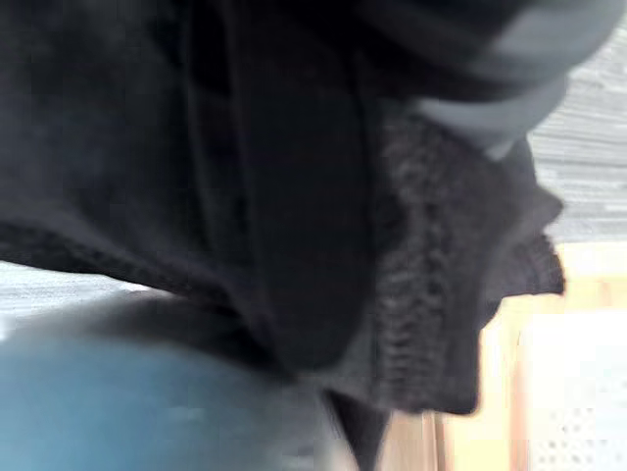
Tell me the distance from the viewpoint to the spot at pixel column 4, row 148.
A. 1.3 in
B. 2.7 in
B
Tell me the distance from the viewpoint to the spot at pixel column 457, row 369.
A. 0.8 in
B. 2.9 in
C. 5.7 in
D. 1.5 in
B
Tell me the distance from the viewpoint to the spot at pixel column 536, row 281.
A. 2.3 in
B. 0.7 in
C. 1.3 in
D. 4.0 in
D
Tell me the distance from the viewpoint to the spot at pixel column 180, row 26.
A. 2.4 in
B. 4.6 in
A
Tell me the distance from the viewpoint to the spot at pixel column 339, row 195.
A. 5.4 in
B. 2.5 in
B
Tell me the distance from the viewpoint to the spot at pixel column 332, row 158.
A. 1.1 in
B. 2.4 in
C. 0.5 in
B
